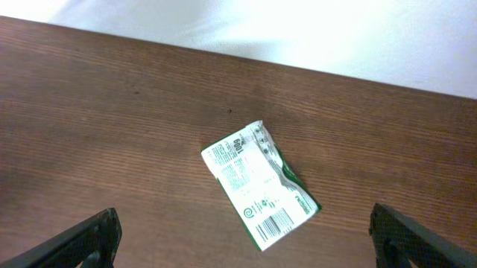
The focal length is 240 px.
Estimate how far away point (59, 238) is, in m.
0.069
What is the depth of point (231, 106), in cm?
22.9
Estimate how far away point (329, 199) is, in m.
0.208
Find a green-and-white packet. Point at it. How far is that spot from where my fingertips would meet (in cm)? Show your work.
Where the fingertips would meet: pixel (235, 221), depth ≈ 9.5 cm
Green-and-white packet: pixel (273, 204), depth ≈ 17.4 cm
Ahead = object depth - fingertip depth = 17.4 - 9.5 = 7.9 cm
Right of the fingertips ≈ 2.7 cm
Down from the fingertips ≈ 1.6 cm
Total distance = sqrt(ahead^2 + right^2 + down^2) = sqrt(7.9^2 + 2.7^2 + 1.6^2) = 8.5 cm
